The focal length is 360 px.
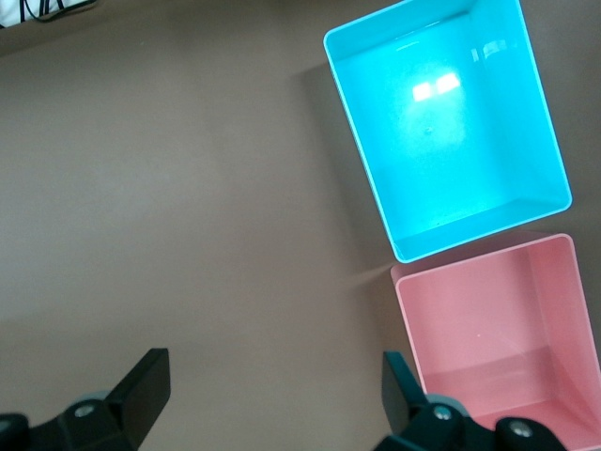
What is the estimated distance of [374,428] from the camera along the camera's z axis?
62.2cm

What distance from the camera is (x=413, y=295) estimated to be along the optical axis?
0.593 metres

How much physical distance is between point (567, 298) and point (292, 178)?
1.436 feet

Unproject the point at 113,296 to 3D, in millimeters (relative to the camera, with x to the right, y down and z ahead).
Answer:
(-326, 119, 621)

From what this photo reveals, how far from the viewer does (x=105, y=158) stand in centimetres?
59.4

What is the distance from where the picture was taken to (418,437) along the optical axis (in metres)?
0.094

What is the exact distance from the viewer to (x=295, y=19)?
0.551m

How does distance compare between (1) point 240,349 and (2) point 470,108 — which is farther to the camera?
(1) point 240,349

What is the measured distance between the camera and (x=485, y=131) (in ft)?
1.826

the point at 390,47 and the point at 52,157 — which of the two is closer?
the point at 390,47

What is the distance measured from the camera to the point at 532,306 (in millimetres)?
584

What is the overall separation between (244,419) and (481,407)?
0.406 m

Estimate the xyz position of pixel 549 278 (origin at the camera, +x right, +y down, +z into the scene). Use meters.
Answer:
(0.370, 0.077, 0.540)

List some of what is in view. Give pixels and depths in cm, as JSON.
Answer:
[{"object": "empty pink bin", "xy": [498, 324], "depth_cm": 59.1}, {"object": "blue bin", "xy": [441, 122], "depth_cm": 56.0}]

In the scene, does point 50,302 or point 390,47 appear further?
point 50,302

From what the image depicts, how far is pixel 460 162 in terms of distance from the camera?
566mm

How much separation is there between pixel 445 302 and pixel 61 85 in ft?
2.354

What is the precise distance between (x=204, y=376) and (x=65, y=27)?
61.4cm
